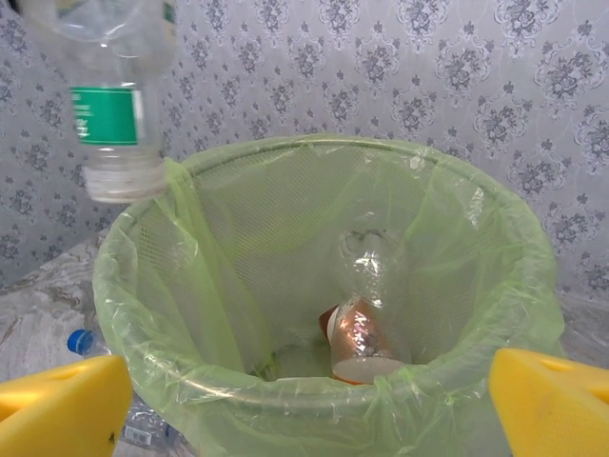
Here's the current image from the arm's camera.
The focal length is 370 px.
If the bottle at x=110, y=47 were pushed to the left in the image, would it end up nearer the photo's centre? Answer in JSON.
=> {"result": "no"}
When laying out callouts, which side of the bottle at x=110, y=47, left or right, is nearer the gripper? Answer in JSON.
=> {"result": "right"}
